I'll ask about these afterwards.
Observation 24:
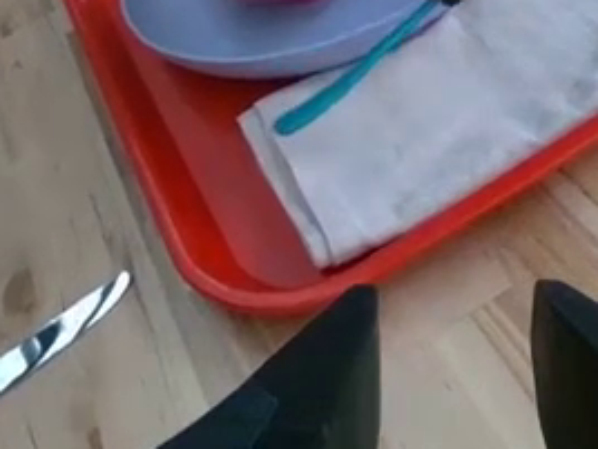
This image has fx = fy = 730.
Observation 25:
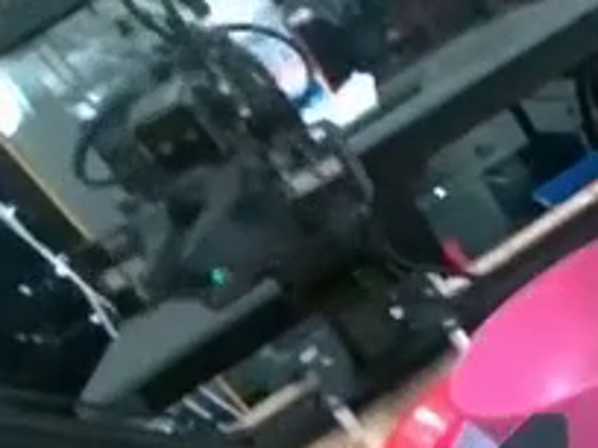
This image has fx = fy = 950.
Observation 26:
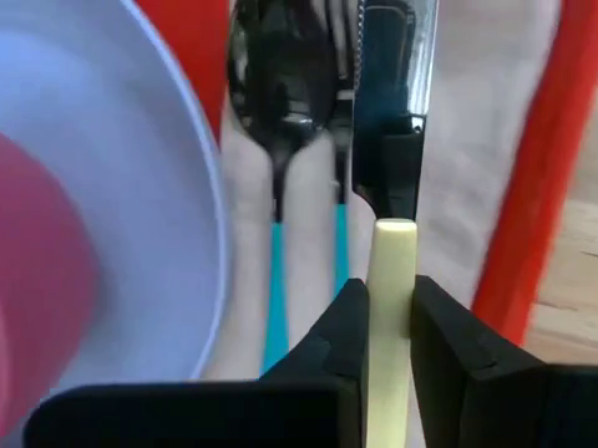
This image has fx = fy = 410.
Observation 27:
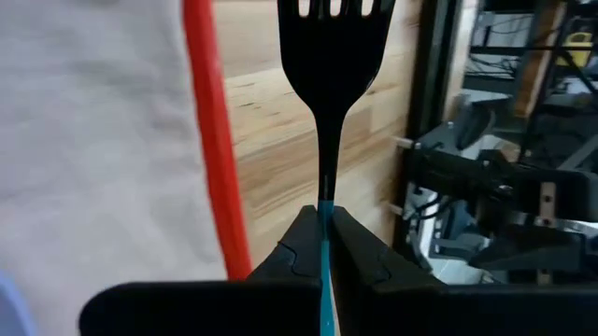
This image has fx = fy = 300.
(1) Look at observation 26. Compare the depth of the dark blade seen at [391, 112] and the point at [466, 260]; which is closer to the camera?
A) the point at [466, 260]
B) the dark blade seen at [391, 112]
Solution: B
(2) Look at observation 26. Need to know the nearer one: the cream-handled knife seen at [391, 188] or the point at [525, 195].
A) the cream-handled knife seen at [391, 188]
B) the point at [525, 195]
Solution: A
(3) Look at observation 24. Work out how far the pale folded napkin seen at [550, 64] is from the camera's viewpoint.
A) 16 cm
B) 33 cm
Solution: B
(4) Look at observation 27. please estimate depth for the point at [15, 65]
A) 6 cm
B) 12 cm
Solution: B
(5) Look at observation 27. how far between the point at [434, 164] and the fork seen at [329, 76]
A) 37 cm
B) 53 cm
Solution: A
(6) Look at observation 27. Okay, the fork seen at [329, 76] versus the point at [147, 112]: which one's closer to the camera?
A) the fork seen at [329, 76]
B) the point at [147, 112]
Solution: A
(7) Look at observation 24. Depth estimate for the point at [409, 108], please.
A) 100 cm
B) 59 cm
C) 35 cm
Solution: C
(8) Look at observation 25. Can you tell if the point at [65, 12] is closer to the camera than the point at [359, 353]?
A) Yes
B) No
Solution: B
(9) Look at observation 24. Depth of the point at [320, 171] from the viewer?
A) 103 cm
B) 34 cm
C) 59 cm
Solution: B
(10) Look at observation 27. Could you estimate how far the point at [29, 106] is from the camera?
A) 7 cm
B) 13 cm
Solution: B
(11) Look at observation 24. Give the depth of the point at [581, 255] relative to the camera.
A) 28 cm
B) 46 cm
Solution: A
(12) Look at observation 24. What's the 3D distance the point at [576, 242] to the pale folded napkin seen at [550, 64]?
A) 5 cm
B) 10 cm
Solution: B
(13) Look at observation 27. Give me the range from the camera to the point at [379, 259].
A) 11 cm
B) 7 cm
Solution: B
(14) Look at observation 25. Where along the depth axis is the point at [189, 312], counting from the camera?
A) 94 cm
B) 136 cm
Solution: B
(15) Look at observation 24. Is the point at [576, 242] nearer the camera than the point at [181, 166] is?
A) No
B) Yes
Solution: B
